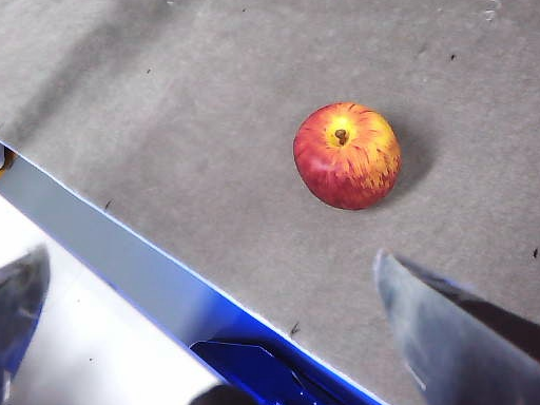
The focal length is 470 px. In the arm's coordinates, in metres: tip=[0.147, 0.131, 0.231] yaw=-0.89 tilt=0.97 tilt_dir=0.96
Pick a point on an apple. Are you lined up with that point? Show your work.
Apple: pixel (347, 148)
Where the gripper would land if lowered vertically: (339, 378)
Offset right in the image ≈ 0.032 m
Offset up in the image ≈ 0.128 m
Image right, in the arm's axes = (cos(yaw), sin(yaw)) = (cos(-0.89), sin(-0.89)) = (0.629, -0.777)
Image up, in the arm's axes = (-sin(yaw), cos(yaw)) = (0.777, 0.629)
Move = offset right × image right + offset up × image up = 0.032 × (0.629, -0.777) + 0.128 × (0.777, 0.629) = (0.120, 0.056) m
Goal = tip + move = (0.147, 0.131) + (0.120, 0.056) = (0.267, 0.187) m
Length of the move = √(0.120² + 0.056²) = 0.132 m
Lined up (within 0.02 m)? 0.132 ≥ 0.02, so no
